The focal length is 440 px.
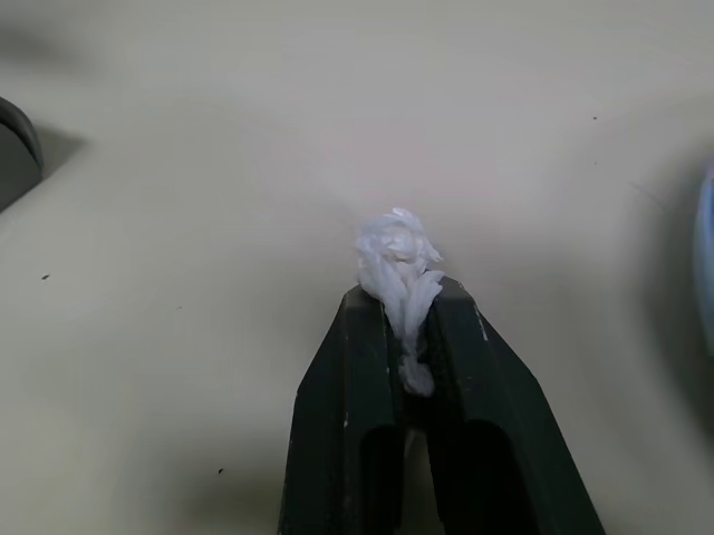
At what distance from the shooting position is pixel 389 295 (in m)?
0.076

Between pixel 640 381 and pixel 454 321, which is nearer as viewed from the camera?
pixel 454 321

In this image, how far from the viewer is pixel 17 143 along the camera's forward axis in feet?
0.404

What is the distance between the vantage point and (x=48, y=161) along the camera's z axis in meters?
0.137

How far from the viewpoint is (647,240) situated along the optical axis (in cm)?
11.5

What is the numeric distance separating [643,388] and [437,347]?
0.057m

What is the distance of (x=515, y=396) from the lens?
0.062m

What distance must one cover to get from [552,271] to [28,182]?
151mm

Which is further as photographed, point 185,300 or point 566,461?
point 185,300

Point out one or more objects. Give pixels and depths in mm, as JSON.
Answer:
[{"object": "crumpled white tissue wad", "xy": [398, 260], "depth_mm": 84}]

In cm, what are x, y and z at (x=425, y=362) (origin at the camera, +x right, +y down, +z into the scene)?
(1.2, 1.6, 7.2)

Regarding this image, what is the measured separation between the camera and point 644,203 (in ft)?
0.398

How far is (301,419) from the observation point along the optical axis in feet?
0.201

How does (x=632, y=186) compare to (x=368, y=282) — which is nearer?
(x=368, y=282)

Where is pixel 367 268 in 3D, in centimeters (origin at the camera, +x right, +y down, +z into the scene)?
(0.3, 0.0, 8.1)

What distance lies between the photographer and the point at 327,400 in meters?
0.062

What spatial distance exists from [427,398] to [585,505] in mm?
25

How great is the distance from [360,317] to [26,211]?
113 millimetres
